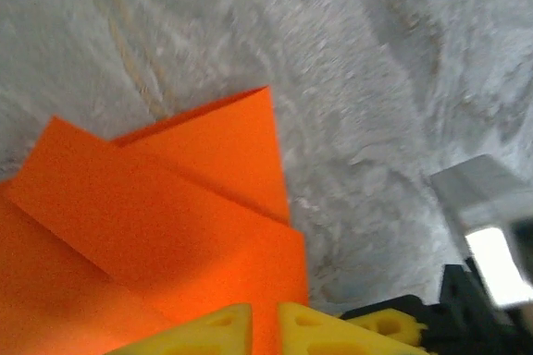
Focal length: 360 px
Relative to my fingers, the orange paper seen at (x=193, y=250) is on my left.
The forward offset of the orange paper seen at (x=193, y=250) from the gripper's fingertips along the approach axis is 0.02 m.
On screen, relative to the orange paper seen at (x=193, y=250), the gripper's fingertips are lower.
